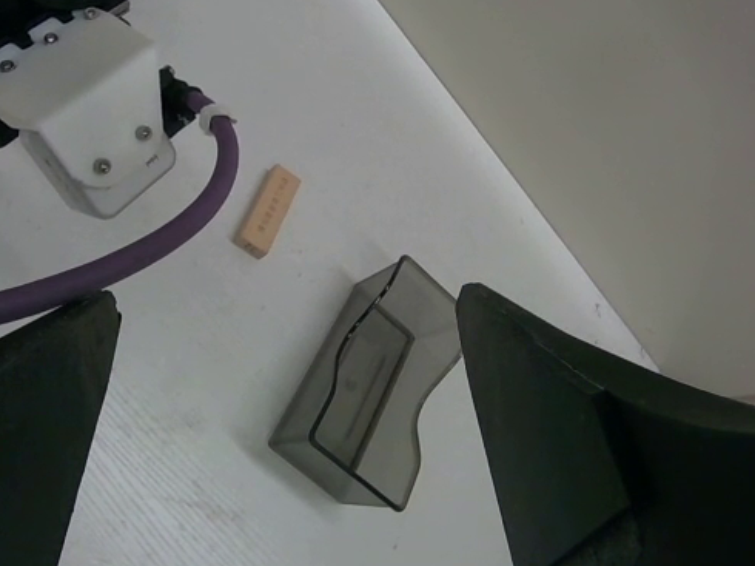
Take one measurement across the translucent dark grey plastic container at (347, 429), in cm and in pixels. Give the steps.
Physical span ≈ 16.6 cm
Edges: (327, 491), (440, 288)
Apparent span = sqrt((440 - 327)^2 + (491 - 288)^2) = 232 px
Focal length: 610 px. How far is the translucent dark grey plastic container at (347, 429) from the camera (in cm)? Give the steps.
Depth = focal length * physical span / apparent span = 610 * 16.6 / 232 = 43.6 cm
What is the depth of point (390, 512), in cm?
44.3
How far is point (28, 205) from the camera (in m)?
0.384
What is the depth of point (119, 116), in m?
0.214
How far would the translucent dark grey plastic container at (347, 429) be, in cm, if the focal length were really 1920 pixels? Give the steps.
Depth = focal length * physical span / apparent span = 1920 * 16.6 / 232 = 137.4 cm
